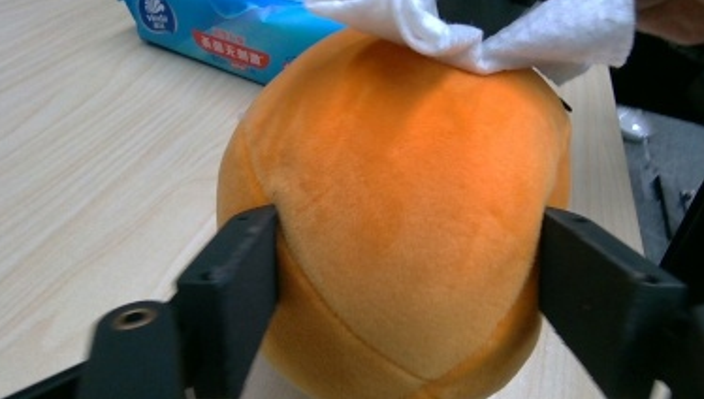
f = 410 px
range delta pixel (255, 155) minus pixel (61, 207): -11.7 centimeters
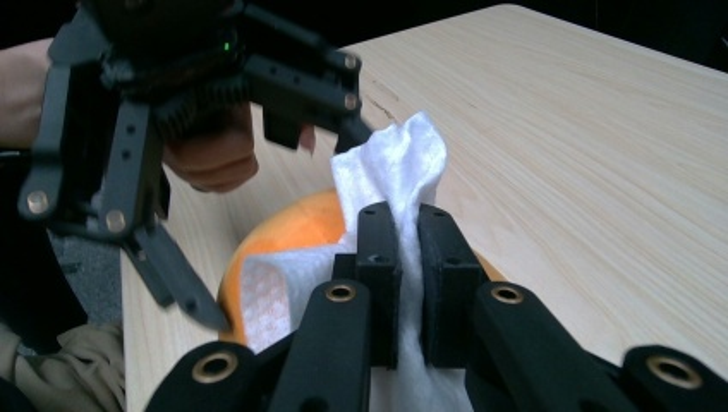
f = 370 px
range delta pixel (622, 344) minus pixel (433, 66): -25.9 centimeters
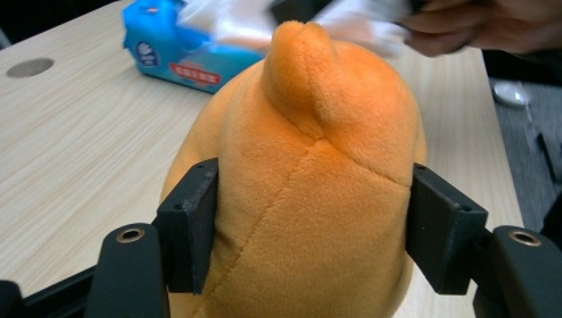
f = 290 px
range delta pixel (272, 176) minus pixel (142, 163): -16.2 centimeters
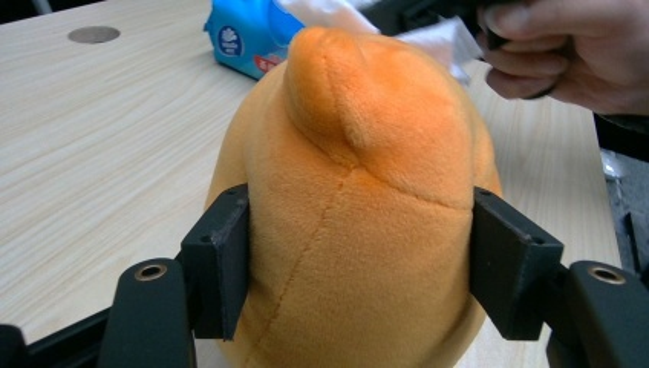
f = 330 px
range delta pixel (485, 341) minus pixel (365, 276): 9.5 centimeters
